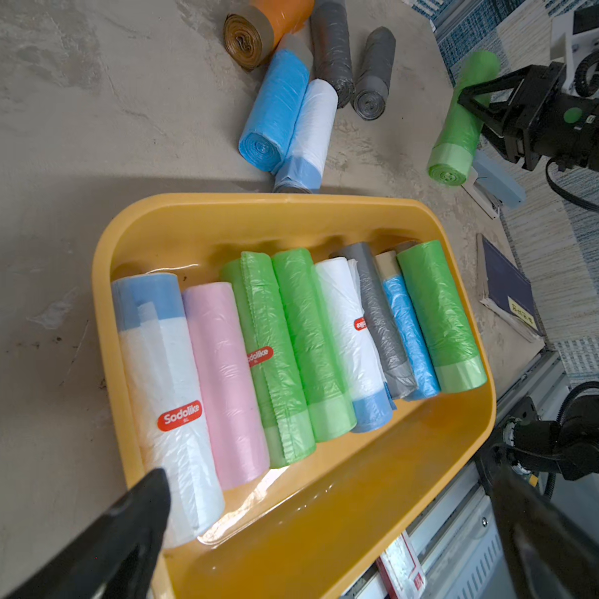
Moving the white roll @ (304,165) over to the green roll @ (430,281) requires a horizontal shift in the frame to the right.
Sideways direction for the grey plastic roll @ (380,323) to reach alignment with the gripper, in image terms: left.
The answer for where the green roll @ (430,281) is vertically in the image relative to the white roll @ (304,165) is down.
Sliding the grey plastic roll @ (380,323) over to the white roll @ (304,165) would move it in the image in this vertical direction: up.
